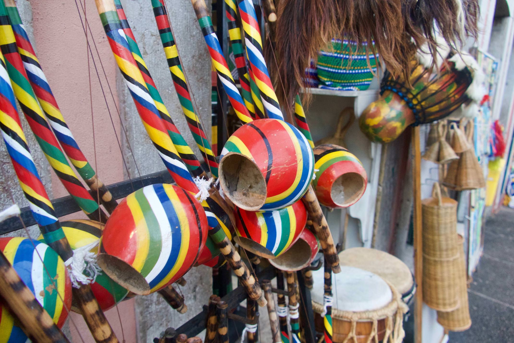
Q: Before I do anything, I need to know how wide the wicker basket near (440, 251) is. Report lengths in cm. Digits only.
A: 11.5
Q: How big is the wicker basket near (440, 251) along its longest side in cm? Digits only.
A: 43.2
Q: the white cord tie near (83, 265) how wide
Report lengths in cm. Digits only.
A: 4.4
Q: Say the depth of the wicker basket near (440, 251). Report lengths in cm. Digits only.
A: 146.9
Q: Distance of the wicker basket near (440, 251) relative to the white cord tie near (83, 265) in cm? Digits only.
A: 126.9
